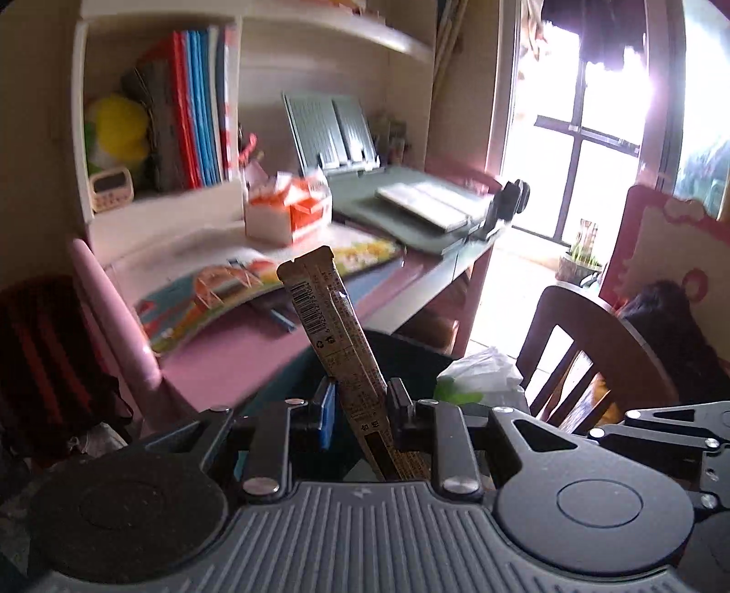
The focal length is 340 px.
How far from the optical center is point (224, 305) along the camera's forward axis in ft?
1.065

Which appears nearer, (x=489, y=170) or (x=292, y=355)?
(x=292, y=355)

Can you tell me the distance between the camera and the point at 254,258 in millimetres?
415

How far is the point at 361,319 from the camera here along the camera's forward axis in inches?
16.25

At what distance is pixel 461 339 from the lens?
142.7cm

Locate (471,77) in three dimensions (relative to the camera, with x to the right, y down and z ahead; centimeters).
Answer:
(40.4, -81.6, 99.5)

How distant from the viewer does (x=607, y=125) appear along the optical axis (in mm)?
1829

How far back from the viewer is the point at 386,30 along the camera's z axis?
0.734m

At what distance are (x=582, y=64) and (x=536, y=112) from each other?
67.1 centimetres

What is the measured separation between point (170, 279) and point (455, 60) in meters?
1.198

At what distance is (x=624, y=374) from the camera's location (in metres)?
0.330

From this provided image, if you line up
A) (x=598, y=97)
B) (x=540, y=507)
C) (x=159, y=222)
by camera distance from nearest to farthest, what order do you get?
(x=540, y=507)
(x=159, y=222)
(x=598, y=97)

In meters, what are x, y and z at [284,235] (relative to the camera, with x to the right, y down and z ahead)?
(-0.112, -0.098, 0.488)

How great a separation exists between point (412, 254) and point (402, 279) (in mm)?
75

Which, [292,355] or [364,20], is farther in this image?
[364,20]

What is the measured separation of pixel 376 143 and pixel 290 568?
3.883ft

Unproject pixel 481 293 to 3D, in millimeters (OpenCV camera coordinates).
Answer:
(474, -36, 1287)

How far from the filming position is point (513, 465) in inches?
2.64

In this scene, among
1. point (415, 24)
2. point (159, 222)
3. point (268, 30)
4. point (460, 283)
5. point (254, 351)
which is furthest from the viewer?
point (460, 283)

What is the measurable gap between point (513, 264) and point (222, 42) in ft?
8.327

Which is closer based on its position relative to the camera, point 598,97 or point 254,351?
point 254,351

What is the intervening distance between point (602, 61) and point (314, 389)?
2886 mm

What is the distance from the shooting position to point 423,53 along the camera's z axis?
0.908 m
